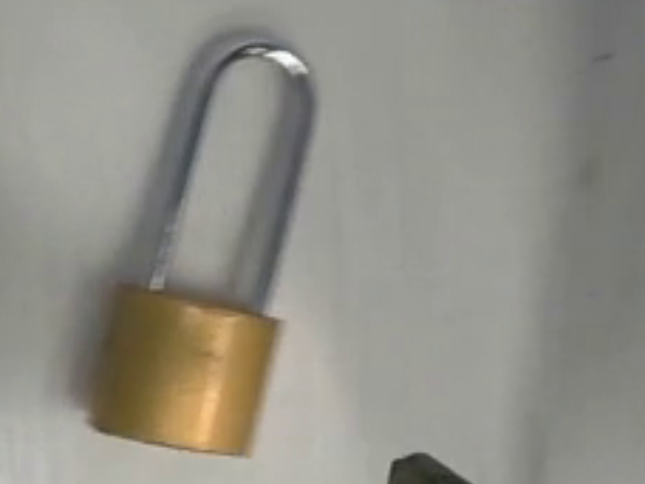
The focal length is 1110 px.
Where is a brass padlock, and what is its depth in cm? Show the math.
Location: (182, 377)
Endpoints: (167, 441), (261, 39)
Apparent size = √((261 - 167)² + (441 - 39)²) = 413 px
Real size ≈ 7.2 cm
Distance = focal length × real size / apparent size = 1110 × 7.2 / 413 = 19.4 cm
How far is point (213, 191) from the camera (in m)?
0.20
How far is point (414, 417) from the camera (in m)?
0.23
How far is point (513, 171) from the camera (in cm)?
22.2
